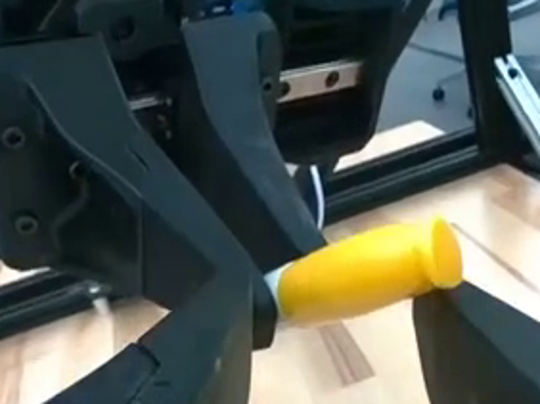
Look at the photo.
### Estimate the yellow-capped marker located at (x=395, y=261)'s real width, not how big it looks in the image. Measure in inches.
0.4 inches.

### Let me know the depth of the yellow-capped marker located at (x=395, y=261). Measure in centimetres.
8.7 centimetres.

